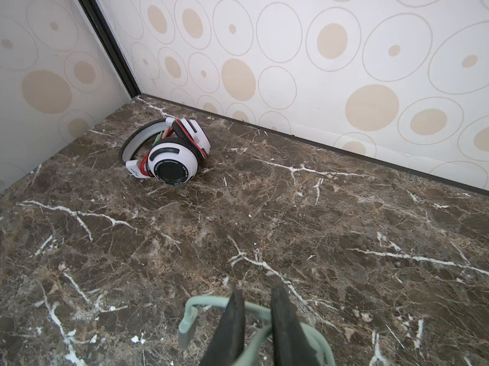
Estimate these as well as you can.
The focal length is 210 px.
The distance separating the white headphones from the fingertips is 0.365 metres.
